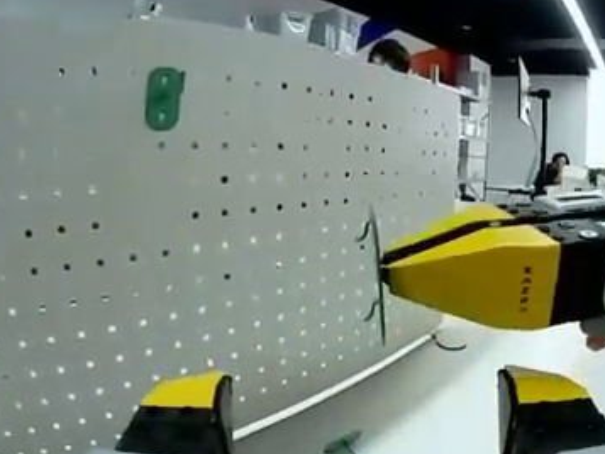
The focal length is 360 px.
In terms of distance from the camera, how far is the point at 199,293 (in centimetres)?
27.7

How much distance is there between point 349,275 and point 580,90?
18.806 ft

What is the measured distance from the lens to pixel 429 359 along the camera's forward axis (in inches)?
17.93

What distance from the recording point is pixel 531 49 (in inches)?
149.69

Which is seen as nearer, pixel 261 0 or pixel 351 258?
pixel 351 258

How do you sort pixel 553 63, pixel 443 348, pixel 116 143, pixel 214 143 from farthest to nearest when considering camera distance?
pixel 553 63
pixel 443 348
pixel 214 143
pixel 116 143

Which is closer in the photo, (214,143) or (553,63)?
(214,143)

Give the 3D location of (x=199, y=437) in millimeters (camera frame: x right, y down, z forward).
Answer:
(-27, 50, 73)

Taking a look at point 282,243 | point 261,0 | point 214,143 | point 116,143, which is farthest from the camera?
point 261,0

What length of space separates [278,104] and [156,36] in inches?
4.63

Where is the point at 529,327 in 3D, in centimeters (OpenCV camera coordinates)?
(6.2, 2.9, 8.2)

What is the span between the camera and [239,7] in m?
2.600

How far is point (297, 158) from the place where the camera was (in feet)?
1.016

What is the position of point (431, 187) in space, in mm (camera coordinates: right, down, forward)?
(166, -51, 442)

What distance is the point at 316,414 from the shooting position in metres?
0.363

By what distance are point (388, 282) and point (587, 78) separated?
599.2 centimetres

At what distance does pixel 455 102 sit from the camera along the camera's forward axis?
1.458 feet

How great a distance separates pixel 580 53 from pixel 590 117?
989 mm

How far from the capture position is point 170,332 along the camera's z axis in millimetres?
267

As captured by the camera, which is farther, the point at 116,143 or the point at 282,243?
the point at 282,243

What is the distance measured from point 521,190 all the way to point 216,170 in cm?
212.2

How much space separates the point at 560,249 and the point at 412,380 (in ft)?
1.300

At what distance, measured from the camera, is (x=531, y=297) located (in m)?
0.080
